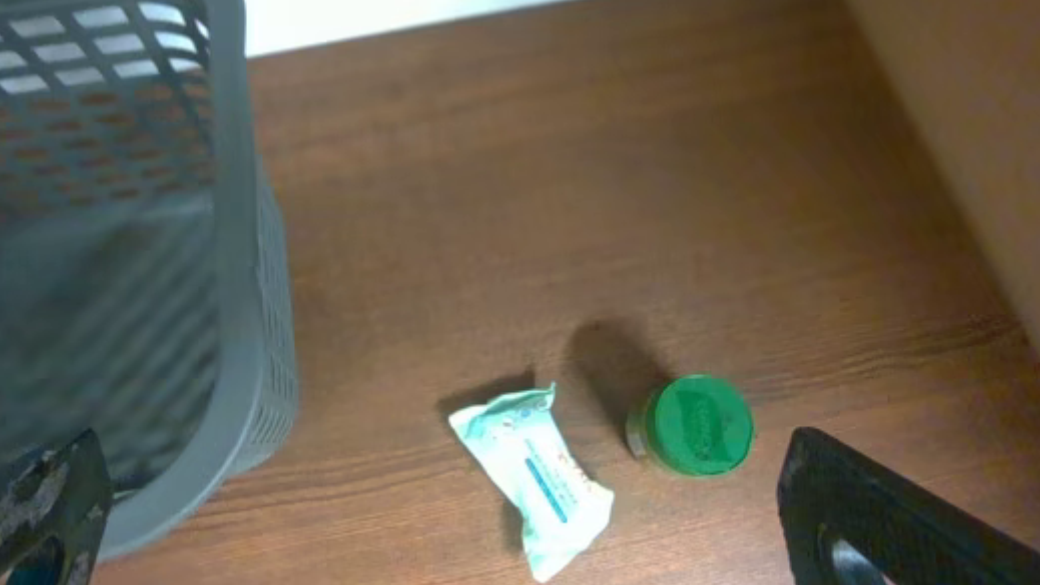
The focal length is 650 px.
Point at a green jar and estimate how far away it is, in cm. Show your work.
Location: (688, 429)
Endpoints: (676, 471), (708, 374)
Apparent span = sqrt((708 - 676)**2 + (471 - 374)**2) = 102 px
Actual span ~ 6.8 cm
Depth = focal length * actual span / apparent span = 650 * 6.8 / 102 = 43.3 cm
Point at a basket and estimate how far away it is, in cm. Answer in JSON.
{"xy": [51, 283], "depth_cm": 53.2}
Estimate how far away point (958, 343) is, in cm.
53.0
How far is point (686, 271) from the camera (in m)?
0.56
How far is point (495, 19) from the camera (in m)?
0.66
